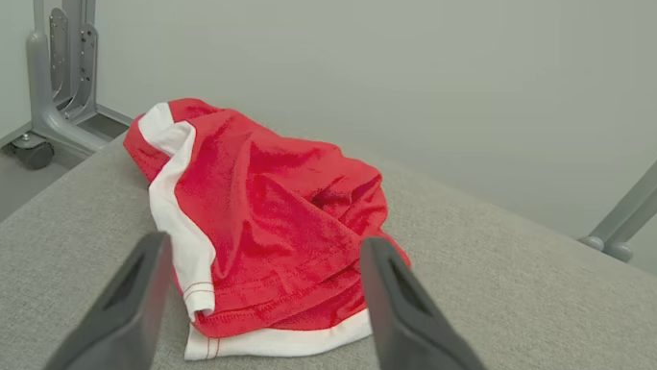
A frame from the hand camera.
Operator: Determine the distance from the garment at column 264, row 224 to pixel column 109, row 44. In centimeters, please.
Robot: I'd say 68.4 cm.
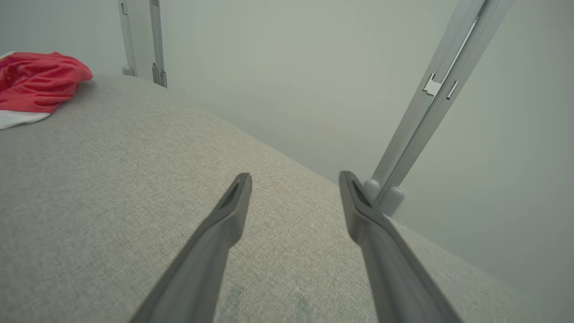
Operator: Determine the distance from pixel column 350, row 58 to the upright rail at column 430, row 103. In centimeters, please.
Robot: I'd say 18.6 cm.
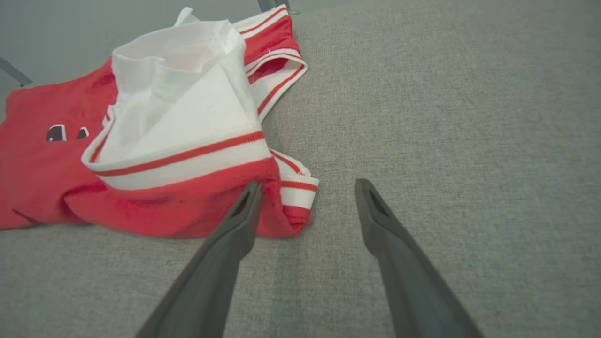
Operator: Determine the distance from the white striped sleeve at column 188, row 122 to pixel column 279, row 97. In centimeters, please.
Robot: I'd say 8.7 cm.
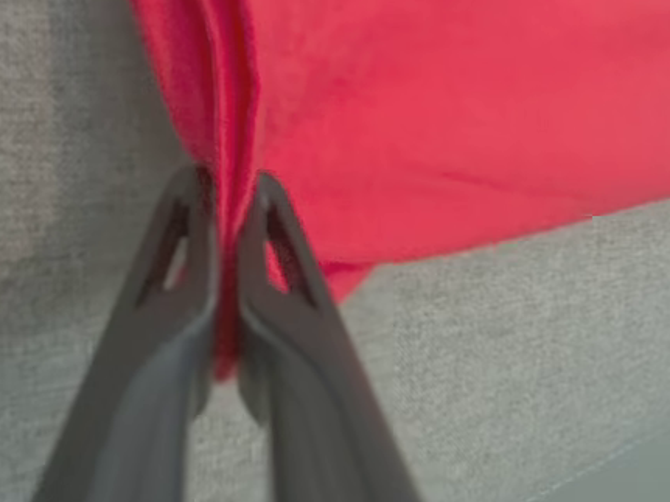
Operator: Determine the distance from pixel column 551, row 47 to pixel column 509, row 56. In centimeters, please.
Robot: I'd say 1.6 cm.
